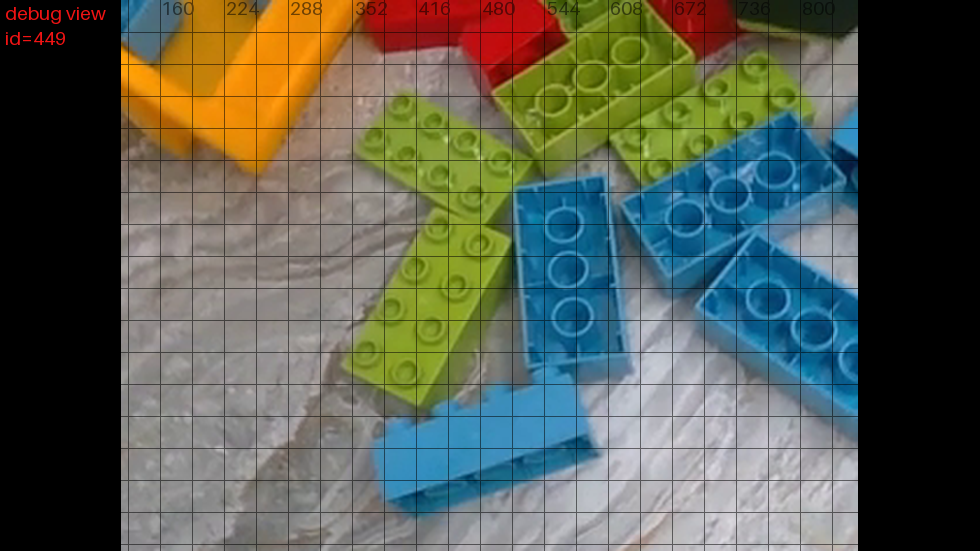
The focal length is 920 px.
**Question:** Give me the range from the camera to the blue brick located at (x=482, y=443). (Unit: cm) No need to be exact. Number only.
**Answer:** 26

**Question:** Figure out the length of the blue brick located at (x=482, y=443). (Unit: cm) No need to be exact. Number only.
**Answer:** 6

